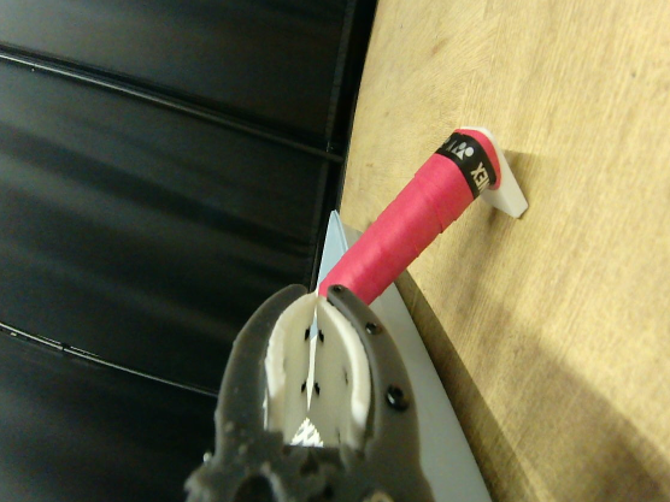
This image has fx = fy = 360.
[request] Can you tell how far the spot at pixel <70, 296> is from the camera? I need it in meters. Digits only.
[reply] 0.743
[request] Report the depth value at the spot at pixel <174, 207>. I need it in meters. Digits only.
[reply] 0.756
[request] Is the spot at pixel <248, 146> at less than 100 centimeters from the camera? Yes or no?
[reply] Yes
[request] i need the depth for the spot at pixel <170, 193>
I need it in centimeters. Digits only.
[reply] 75.2
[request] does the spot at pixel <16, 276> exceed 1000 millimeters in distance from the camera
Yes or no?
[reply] No
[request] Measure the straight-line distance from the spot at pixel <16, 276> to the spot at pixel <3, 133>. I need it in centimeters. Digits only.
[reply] 30.4
